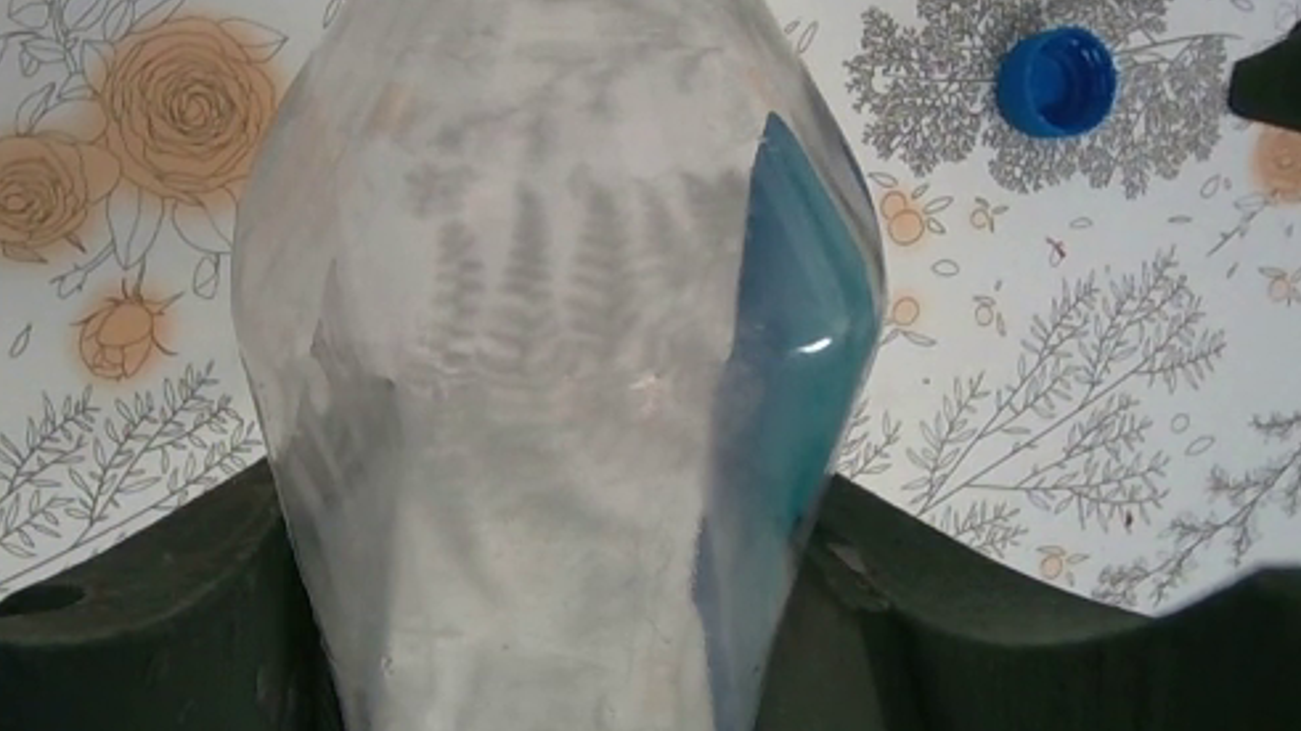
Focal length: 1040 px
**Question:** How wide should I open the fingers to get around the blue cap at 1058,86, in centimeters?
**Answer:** ~3.4 cm.

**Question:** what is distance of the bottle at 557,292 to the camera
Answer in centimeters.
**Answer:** ~7.7 cm.

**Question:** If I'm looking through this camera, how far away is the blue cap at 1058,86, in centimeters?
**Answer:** ~30.0 cm.

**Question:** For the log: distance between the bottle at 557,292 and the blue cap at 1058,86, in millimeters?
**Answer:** ~274 mm.

